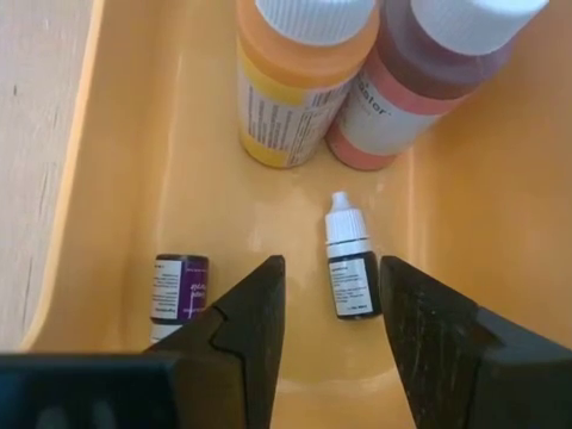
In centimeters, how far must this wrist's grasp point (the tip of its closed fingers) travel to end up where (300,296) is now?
4.2

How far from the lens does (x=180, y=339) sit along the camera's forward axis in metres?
0.063

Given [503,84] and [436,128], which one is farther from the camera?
[436,128]

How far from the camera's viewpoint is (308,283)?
0.149 m

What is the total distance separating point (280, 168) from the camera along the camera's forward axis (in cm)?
15.4

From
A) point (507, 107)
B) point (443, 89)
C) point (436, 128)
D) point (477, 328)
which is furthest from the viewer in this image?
point (436, 128)

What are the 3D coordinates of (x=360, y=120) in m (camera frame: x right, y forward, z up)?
(0.025, 0.126, 0.031)

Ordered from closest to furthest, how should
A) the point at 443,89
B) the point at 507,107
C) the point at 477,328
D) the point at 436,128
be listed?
the point at 477,328
the point at 443,89
the point at 507,107
the point at 436,128

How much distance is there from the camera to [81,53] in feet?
0.516

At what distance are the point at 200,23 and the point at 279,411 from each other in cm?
15.9

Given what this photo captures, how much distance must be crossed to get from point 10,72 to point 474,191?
0.613 feet

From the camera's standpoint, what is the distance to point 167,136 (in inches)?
6.03

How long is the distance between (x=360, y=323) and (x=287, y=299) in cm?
3.0

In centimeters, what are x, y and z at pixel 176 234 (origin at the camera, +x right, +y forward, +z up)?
(-4.1, 14.7, -0.7)

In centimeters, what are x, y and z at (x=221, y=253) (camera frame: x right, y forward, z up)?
(-2.5, 14.7, -1.5)

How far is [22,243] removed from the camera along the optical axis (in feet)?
0.462

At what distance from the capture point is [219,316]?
7.0 centimetres

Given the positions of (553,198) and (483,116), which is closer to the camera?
(553,198)

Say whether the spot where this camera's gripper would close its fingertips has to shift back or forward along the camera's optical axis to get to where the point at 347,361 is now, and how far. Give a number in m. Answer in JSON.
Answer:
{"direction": "forward", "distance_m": 0.036}

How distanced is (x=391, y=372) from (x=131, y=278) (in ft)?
0.339

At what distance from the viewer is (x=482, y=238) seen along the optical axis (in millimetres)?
140

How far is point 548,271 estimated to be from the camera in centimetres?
11.5

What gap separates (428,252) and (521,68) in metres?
0.075

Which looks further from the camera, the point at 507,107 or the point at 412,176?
the point at 412,176

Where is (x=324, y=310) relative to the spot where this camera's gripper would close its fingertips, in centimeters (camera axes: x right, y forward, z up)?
(0.0, 3.9, -1.8)

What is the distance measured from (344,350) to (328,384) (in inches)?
0.54

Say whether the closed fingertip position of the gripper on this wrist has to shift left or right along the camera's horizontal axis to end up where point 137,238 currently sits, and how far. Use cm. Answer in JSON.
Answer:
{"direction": "left", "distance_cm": 6.9}
